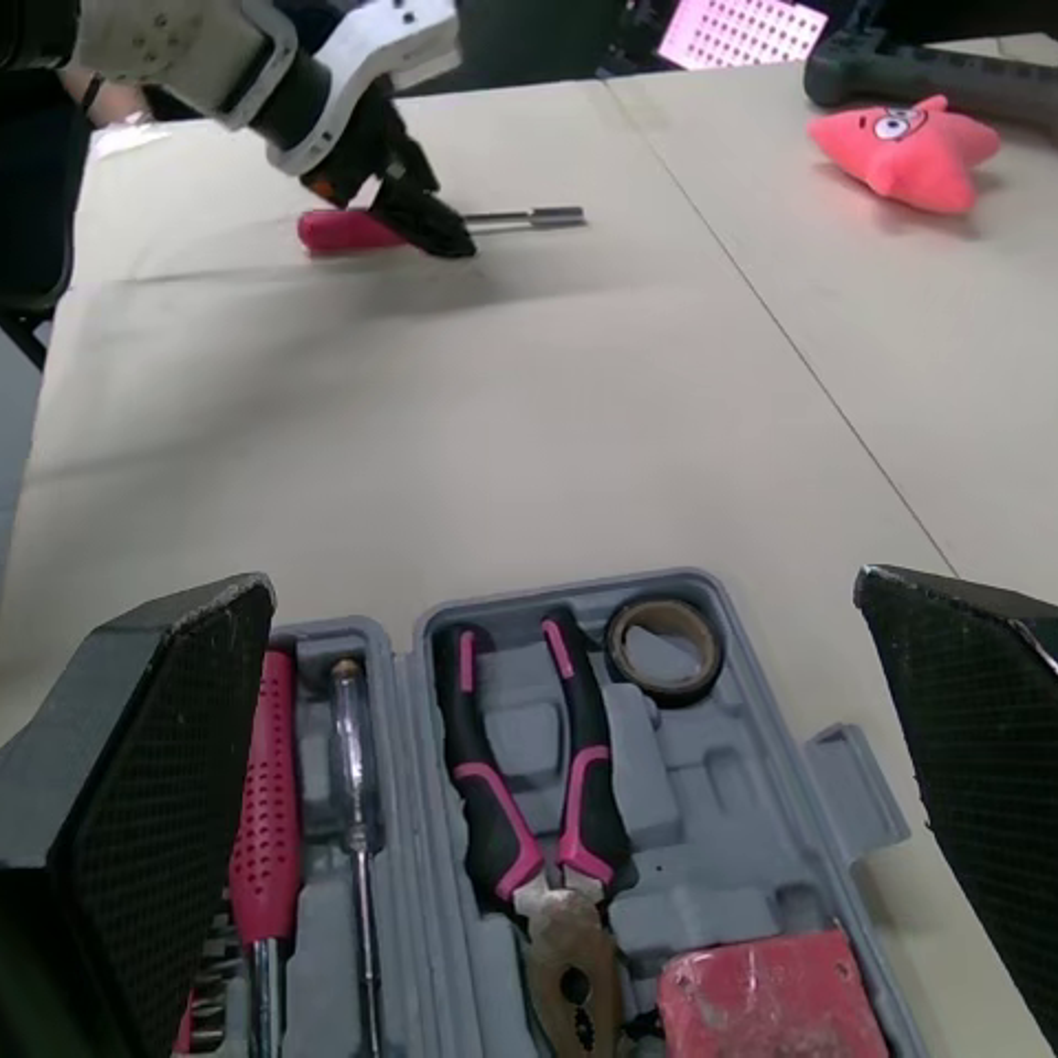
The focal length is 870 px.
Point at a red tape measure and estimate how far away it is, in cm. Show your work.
Position in the image: (768, 1006)
Edges: (657, 992), (865, 992)
Size in pixels = 865 - 657 = 208 px
Physical size ~ 5.6 cm
Depth = focal length * physical size / size in pixels = 870 * 5.6 / 208 = 23.4 cm
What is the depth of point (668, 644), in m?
0.324
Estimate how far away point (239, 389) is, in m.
0.437
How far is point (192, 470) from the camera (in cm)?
40.0
